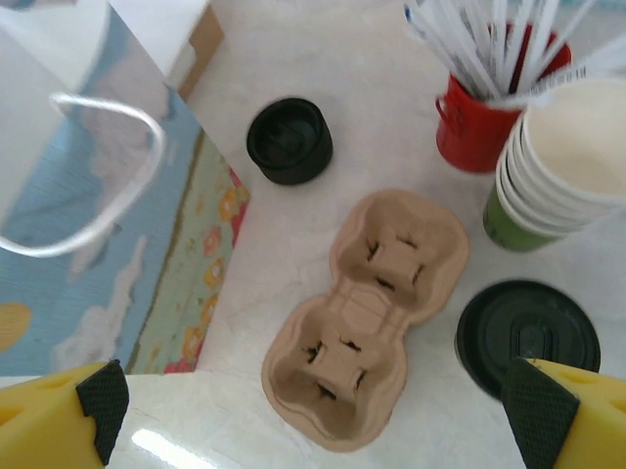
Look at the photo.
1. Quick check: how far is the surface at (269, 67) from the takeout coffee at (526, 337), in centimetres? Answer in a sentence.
The 3D distance between the surface at (269, 67) and the takeout coffee at (526, 337) comes to 44.3 centimetres.
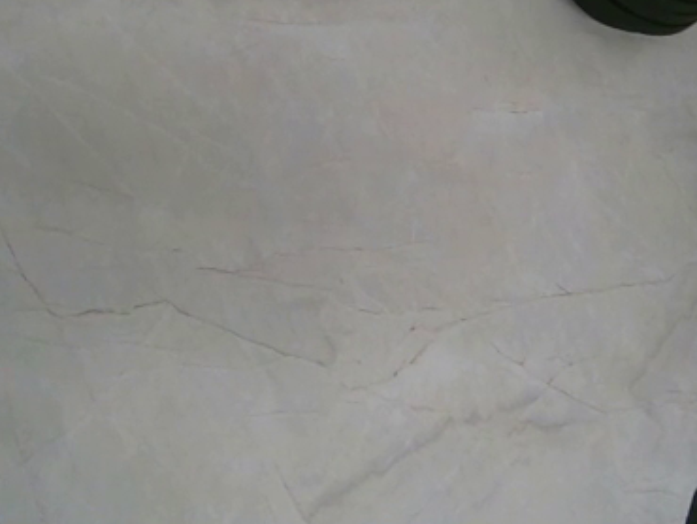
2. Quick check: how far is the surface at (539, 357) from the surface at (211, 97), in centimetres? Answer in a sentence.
The 3D distance between the surface at (539, 357) and the surface at (211, 97) comes to 16.2 centimetres.
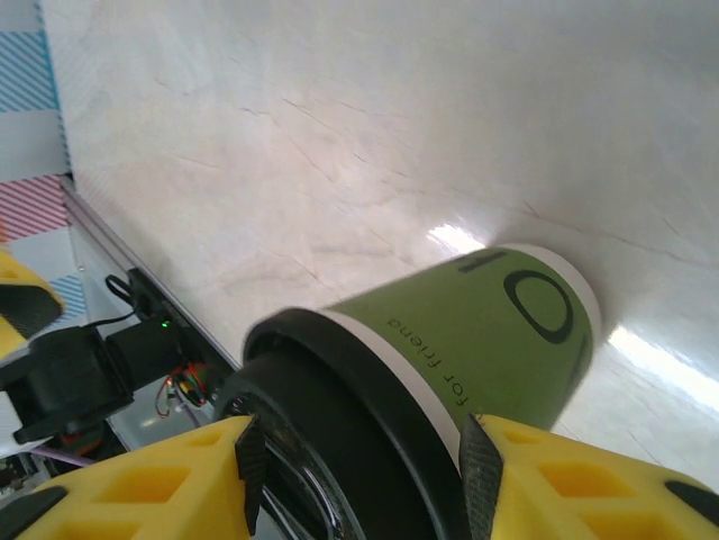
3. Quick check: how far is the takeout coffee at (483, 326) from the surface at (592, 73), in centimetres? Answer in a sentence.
The 3D distance between the takeout coffee at (483, 326) and the surface at (592, 73) comes to 9.4 centimetres.
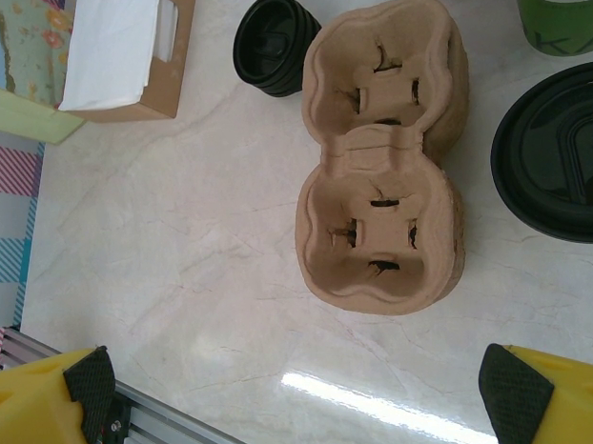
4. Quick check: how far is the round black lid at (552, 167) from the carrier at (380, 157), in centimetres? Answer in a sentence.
The 3D distance between the round black lid at (552, 167) and the carrier at (380, 157) comes to 9.5 centimetres.
